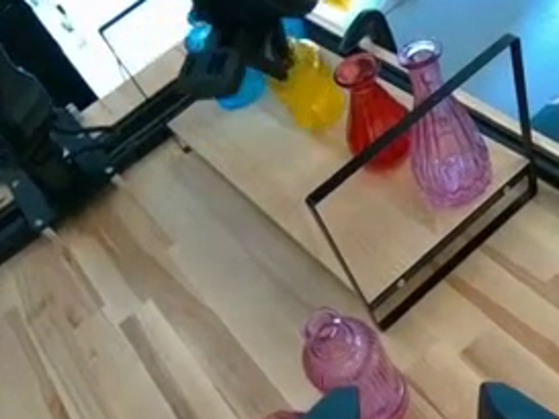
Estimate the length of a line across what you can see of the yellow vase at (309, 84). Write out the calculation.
True span: about 5.6 cm
Opposite edges: (284, 103), (329, 71)
Span in pixels = sqrt((329 - 284)^2 + (103 - 71)^2) = 55 px
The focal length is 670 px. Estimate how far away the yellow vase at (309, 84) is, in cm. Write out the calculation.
Depth = focal length * true span / span in pixels = 670 * 5.6 / 55 = 68.2 cm
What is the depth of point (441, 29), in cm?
224.0
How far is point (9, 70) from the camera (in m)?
0.692
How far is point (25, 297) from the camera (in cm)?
77.5
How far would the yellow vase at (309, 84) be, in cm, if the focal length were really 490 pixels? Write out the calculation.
Depth = focal length * true span / span in pixels = 490 * 5.6 / 55 = 49.9 cm
